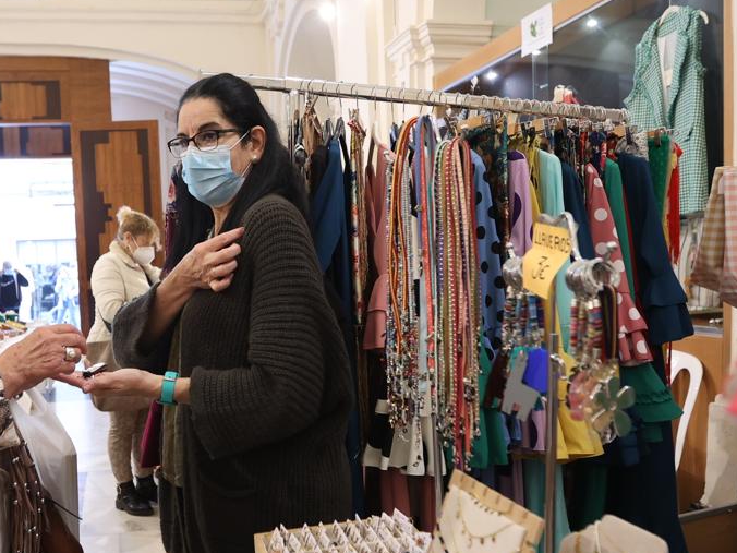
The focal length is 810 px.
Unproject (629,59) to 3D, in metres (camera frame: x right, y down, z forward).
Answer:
(1.18, -0.98, 4.04)

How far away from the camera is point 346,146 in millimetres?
2363

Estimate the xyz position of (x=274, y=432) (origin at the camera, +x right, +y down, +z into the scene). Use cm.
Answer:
(-17, 28, 143)

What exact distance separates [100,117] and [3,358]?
976cm

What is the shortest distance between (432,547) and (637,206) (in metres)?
1.75

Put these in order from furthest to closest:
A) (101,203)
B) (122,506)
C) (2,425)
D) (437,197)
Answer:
(101,203)
(122,506)
(437,197)
(2,425)

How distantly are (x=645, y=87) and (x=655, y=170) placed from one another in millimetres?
1104

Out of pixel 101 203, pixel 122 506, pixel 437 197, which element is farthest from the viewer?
pixel 101 203

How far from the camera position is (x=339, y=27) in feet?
24.5

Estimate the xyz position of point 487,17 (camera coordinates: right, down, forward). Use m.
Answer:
(0.73, -1.62, 5.50)

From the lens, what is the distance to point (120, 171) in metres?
10.1

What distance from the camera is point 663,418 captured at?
2.25m

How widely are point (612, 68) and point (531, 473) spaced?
8.08ft

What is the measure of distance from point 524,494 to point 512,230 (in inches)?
30.4

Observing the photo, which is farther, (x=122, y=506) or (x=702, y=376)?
(x=122, y=506)

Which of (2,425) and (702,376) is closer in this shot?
(2,425)

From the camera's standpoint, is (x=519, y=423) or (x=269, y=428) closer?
(x=269, y=428)

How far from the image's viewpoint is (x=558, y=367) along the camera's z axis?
97cm

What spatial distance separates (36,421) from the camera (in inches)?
61.1

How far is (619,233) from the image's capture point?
2.40 meters

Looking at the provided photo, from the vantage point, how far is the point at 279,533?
4.26 ft

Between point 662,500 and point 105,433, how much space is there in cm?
516

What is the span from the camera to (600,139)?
245 cm
